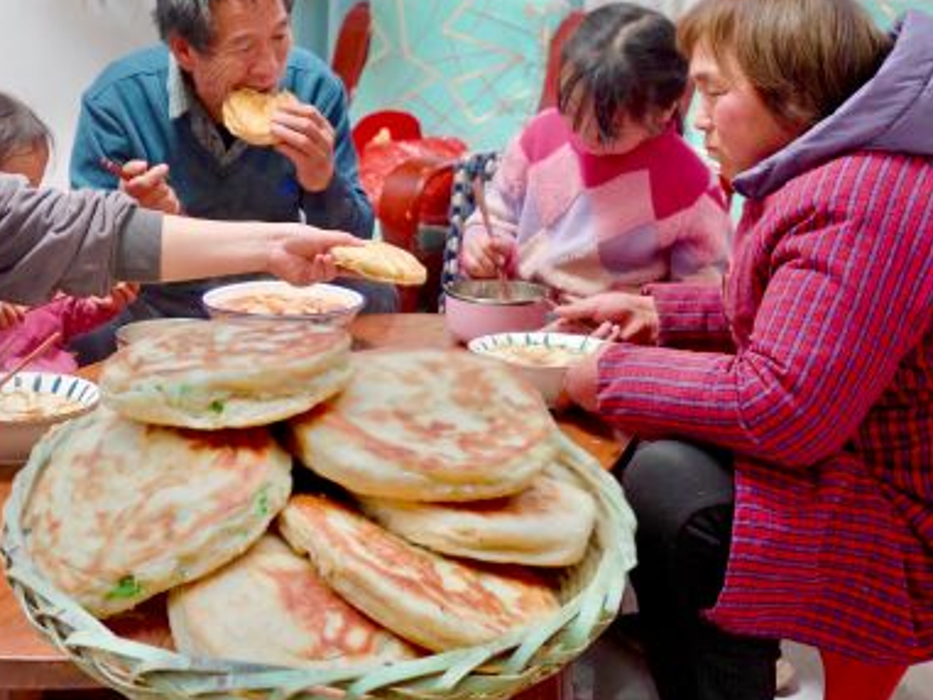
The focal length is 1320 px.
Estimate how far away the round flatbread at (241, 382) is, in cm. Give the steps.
Endpoints: (100, 374), (349, 374)
Physical span ≈ 17.4 cm
Span in pixels = 349 - 100 = 249 px
Distance = focal length * physical span / span in pixels = 1320 * 17.4 / 249 = 92.2 cm
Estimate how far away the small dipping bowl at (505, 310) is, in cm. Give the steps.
Endpoints: (444, 316), (550, 297)
Physical span ≈ 13.7 cm
Span in pixels = sqrt((550 - 444)^2 + (316 - 297)^2) = 108 px
Distance = focal length * physical span / span in pixels = 1320 * 13.7 / 108 = 167.4 cm
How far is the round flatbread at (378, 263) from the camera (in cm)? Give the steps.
Endpoints: (329, 253), (426, 270)
Physical span ≈ 12.8 cm
Span in pixels = sqrt((426 - 329)^2 + (270 - 253)^2) = 98 px
Distance = focal length * physical span / span in pixels = 1320 * 12.8 / 98 = 172.4 cm
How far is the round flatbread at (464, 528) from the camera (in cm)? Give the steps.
Endpoints: (390, 532), (592, 495)
Physical span ≈ 13.5 cm
Span in pixels = sqrt((592 - 390)^2 + (532 - 495)^2) = 205 px
Distance = focal length * physical span / span in pixels = 1320 * 13.5 / 205 = 86.9 cm
